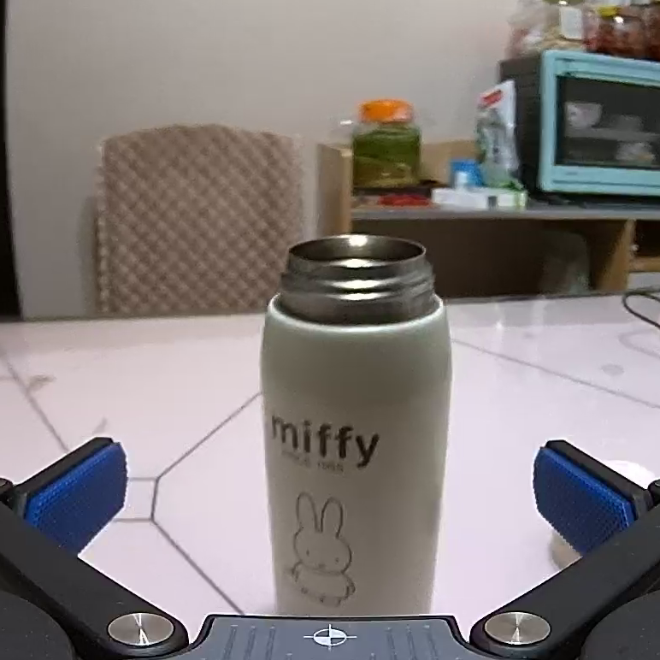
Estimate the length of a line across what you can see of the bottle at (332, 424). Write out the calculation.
True span ≈ 6.2 cm
Edges: (264, 424), (447, 424)
Span in the image = 447 - 264 = 183 px
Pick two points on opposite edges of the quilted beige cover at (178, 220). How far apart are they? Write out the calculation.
True span ≈ 42.9 cm
Edges: (96, 220), (302, 220)
Span in the image = 302 - 96 = 206 px
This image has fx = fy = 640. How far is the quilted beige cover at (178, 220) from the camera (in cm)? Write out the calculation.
Depth = focal length * true span / span in the image = 640 * 42.9 / 206 = 133.3 cm
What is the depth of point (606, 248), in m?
1.230
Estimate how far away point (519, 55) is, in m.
1.350
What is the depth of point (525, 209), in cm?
118.6
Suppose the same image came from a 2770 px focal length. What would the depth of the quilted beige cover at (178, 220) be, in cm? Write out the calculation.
Depth = focal length * true span / span in the image = 2770 * 42.9 / 206 = 576.9 cm
